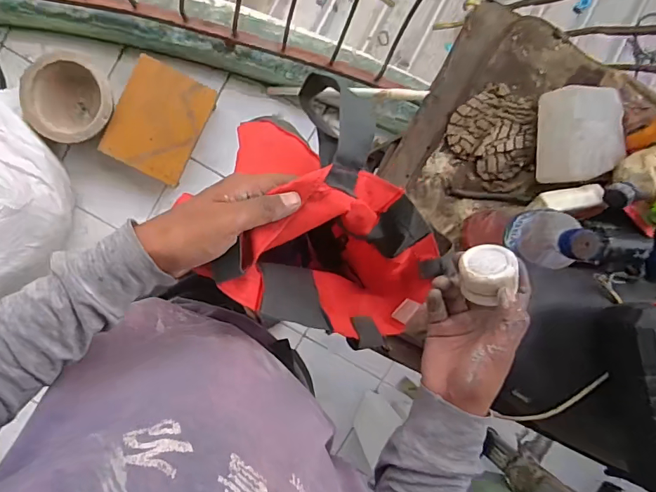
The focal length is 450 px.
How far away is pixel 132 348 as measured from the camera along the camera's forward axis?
39.1cm

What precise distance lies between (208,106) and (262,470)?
112.4cm

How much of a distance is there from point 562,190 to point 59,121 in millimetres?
1216

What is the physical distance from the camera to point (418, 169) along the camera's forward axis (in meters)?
0.686

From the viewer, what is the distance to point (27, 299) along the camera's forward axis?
0.286 m

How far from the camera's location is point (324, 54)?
4.086 ft

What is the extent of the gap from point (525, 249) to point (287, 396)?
33.7cm

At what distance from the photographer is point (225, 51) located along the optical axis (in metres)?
1.213

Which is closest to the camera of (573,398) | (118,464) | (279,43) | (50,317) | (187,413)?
(118,464)

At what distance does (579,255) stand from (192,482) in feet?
1.464

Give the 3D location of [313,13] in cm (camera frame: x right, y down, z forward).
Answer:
(-9.0, -122.8, 242.4)

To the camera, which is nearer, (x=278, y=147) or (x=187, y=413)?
(x=187, y=413)

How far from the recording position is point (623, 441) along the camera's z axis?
24.82 inches

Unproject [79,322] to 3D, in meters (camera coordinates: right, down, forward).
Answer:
(-0.178, 0.054, 0.301)

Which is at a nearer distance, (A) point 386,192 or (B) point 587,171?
(A) point 386,192

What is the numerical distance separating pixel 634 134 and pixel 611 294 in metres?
0.230

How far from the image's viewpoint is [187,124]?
3.949 ft

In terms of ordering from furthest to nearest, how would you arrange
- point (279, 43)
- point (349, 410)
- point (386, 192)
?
point (349, 410), point (279, 43), point (386, 192)

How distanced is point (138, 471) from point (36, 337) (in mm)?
158

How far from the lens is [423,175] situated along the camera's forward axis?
2.255 ft

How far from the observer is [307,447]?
0.340 meters

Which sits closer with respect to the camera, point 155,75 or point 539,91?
point 539,91

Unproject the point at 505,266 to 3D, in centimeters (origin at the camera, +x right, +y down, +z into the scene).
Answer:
(15.0, 1.8, 40.5)
